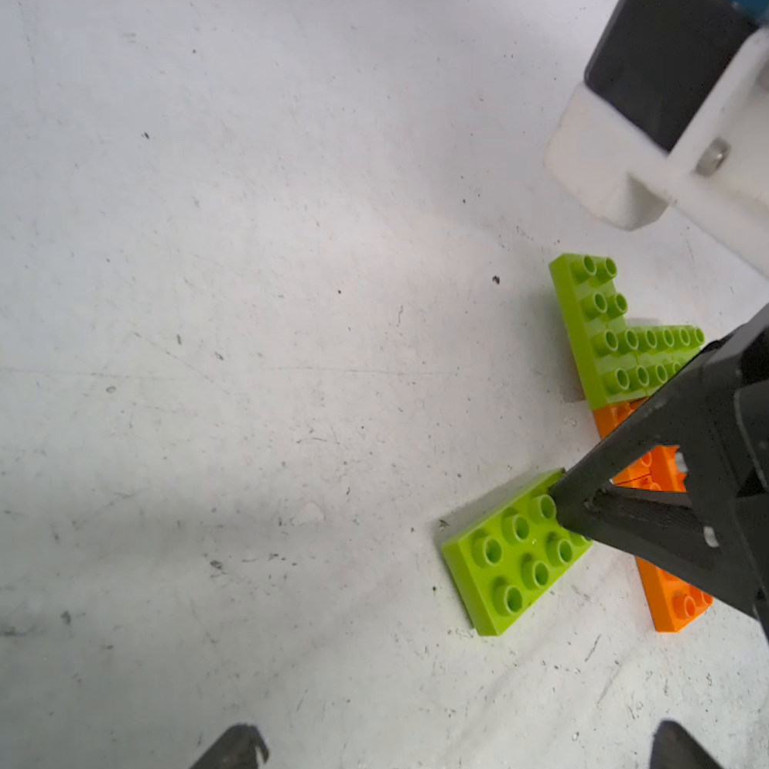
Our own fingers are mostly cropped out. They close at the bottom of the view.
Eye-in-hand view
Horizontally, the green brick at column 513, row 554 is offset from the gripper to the right.
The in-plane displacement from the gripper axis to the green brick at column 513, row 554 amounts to 29 mm to the right and 22 mm down.
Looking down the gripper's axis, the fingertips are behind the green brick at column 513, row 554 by 81 mm.
